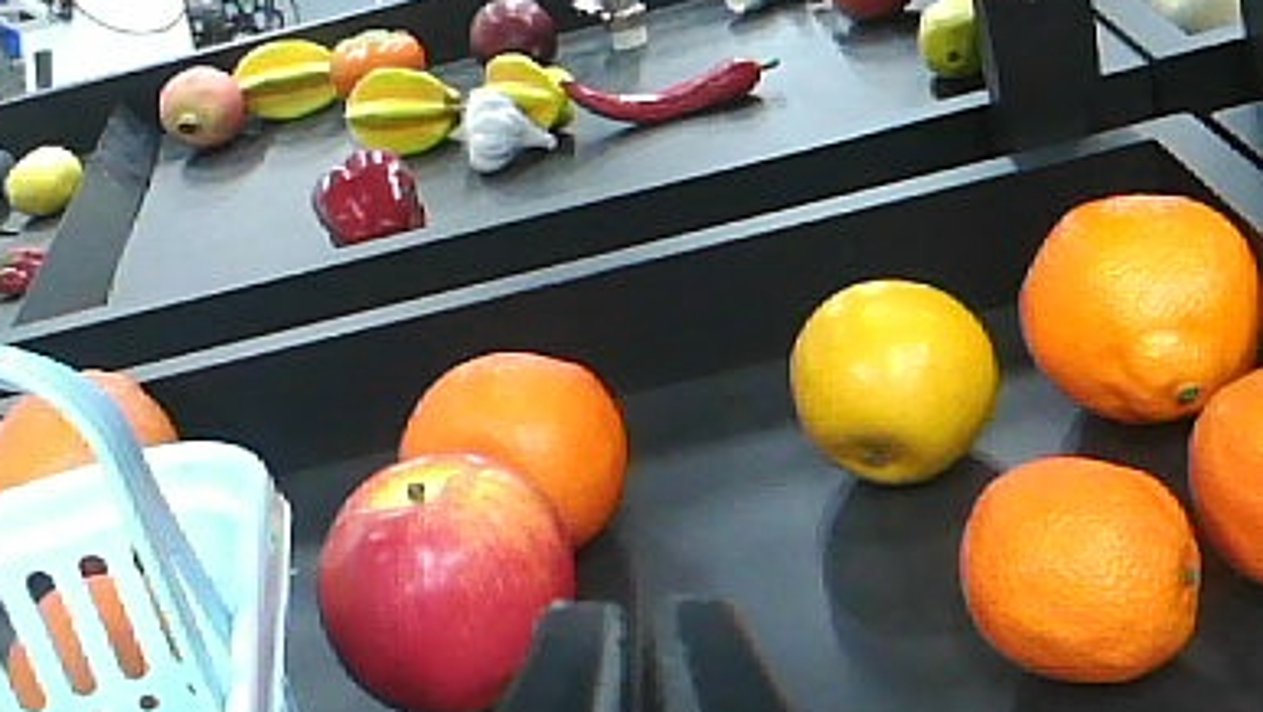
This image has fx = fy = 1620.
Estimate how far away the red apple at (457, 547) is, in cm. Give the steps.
Physical size ≈ 9.2 cm
Edges: (363, 684), (510, 472)
Apparent size = √((510 - 363)² + (684 - 472)²) = 258 px
Distance from the camera = focal length · physical size / apparent size = 1620 · 9.2 / 258 = 57.8 cm
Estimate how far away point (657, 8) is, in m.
1.576
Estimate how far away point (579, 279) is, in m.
0.811
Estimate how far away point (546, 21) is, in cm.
145.8
